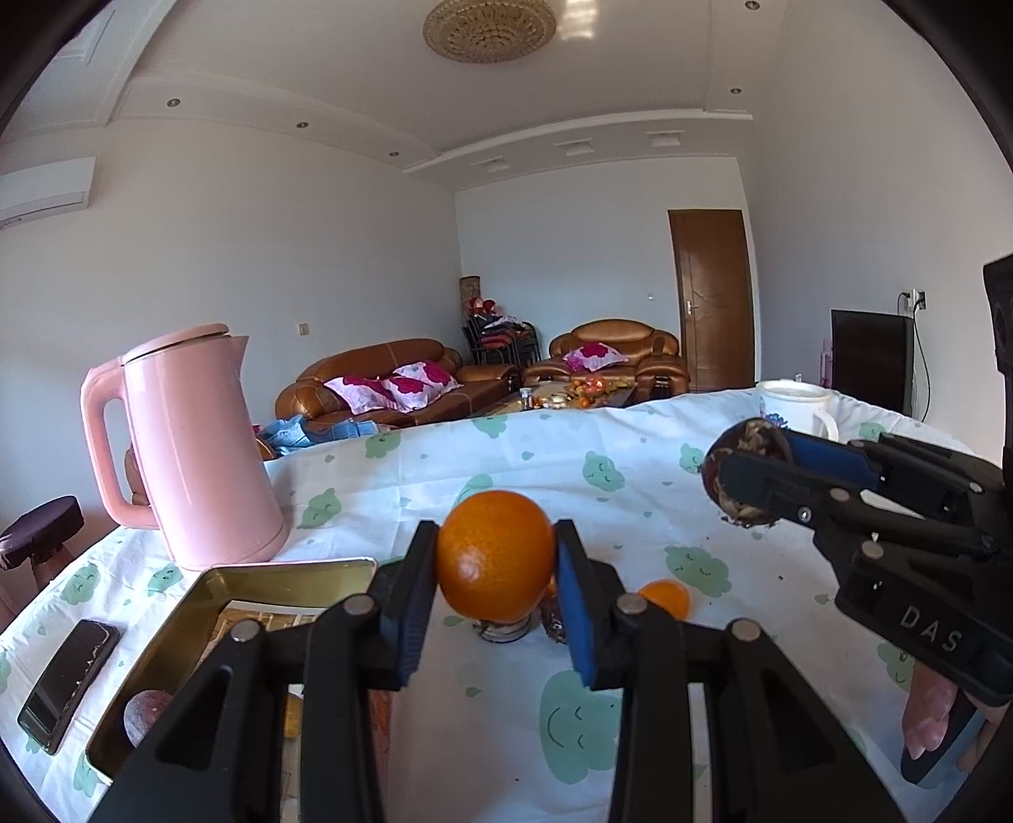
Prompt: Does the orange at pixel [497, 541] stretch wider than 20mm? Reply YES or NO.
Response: YES.

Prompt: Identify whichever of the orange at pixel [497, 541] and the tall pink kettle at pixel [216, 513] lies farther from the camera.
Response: tall pink kettle

